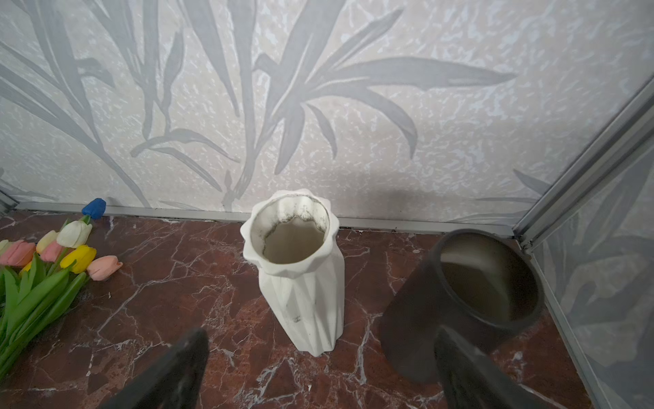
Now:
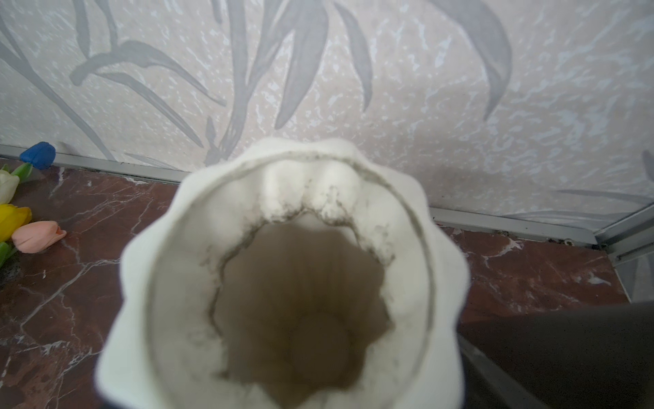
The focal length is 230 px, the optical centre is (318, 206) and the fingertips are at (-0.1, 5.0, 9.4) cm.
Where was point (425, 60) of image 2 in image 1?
[365, 128]
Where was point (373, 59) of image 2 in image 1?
[334, 129]
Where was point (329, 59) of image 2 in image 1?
[307, 131]
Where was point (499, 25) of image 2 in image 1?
[401, 109]
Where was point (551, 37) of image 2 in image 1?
[431, 113]
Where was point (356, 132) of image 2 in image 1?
[331, 172]
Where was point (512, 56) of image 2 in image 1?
[414, 123]
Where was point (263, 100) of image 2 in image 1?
[266, 157]
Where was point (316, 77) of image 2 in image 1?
[300, 142]
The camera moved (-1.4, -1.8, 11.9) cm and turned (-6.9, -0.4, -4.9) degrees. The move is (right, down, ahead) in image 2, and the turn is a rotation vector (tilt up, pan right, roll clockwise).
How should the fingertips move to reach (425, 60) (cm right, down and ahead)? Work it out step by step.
In image 1: (365, 128)
Lens distortion: small
Corrected for the turn = (365, 128) rotated by (6.9, 0.4, 4.9) degrees = (377, 100)
Parallax in x = 377 - 425 = -48 px
Pixels from centre = 377 - 318 = 59 px
Depth = (focal length · move right - pixels from centre · move ahead) / parallax = (230 · (-1.4) - 59 · 11.9) / (-48) = (-322 - 702.1) / (-48) = -1024.1 / (-48) = 21.3 cm
Right of the camera ≈ 9.9 cm
Down from the camera ≈ -12.7 cm
Offset = (right, down, depth) - fingertips = (9.9, -12.7, 21.3) - (-0.1, 5.0, 9.4) = (10.0, -17.7, 11.9) cm
Between the fingers? no
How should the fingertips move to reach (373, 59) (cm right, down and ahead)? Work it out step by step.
In image 1: (334, 129)
Lens distortion: small
Corrected for the turn = (334, 129) rotated by (6.9, 0.4, 4.9) degrees = (345, 99)
Parallax in y = 99 - 59 = 40 px
Pixels from centre = 99 - 206 = -107 px
Depth = (focal length · move down - pixels from centre · move ahead) / parallax = (230 · (-1.8) - (-107) · 11.9) / 40 = (-414 - (-1273.3)) / 40 = 859.3 / 40 = 21.5 cm
Right of the camera ≈ 5.1 cm
Down from the camera ≈ -12.9 cm
Offset = (right, down, depth) - fingertips = (5.1, -12.9, 21.5) - (-0.1, 5.0, 9.4) = (5.2, -17.9, 12.1) cm
Between the fingers? no
